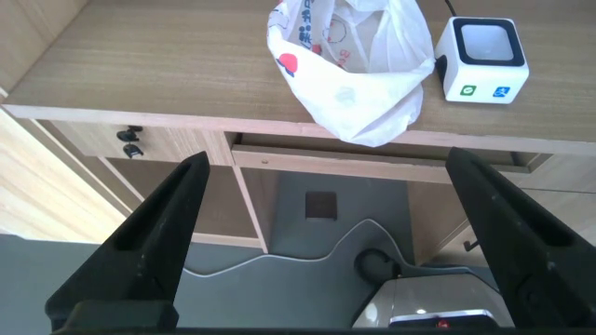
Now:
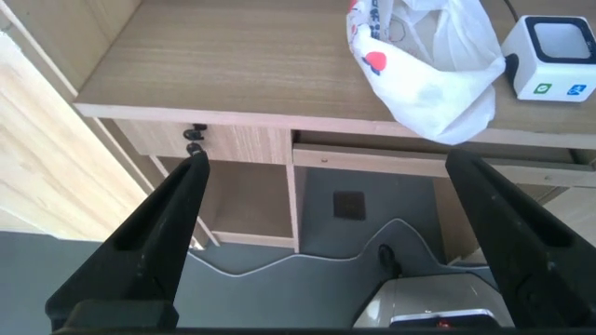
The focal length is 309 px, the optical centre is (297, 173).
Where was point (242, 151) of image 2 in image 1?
[183, 152]
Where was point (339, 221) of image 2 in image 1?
[311, 221]
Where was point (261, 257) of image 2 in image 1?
[229, 257]
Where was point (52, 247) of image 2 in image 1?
[19, 246]
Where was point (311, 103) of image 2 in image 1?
[239, 105]
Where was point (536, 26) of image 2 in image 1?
[463, 28]
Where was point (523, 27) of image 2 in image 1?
[451, 29]
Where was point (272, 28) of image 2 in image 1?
[214, 29]
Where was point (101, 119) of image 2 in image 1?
[38, 121]
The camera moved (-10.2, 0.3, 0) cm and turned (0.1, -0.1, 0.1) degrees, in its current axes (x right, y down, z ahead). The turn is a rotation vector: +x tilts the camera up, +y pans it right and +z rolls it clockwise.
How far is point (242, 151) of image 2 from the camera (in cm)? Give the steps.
In image 1: (183, 152)
Lens distortion: small
Without the rotation = (183, 152) rotated by (-0.1, 0.1, -0.1) degrees = (184, 153)
Parallax in x = 184 − 242 = -58 px
Pixels from centre = 184 − 297 = -113 px
Depth = (focal length × move right − pixels from centre × move ahead) ÷ parallax = (309 × (-10.2) − (-113) × 0) ÷ (-58) = (-3151.8 − 0) ÷ (-58) = -3151.8 ÷ (-58) = 54.3 cm
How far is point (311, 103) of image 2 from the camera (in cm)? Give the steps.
In image 1: (239, 105)
Lens distortion: small
Without the rotation = (239, 105) rotated by (-0.1, 0.1, -0.1) degrees = (239, 106)
Parallax in x = 239 − 311 = -72 px
Pixels from centre = 239 − 297 = -58 px
Depth = (focal length × move right − pixels from centre × move ahead) ÷ parallax = (309 × (-10.2) − (-58) × 0) ÷ (-72) = (-3151.8 − 0) ÷ (-72) = -3151.8 ÷ (-72) = 43.8 cm
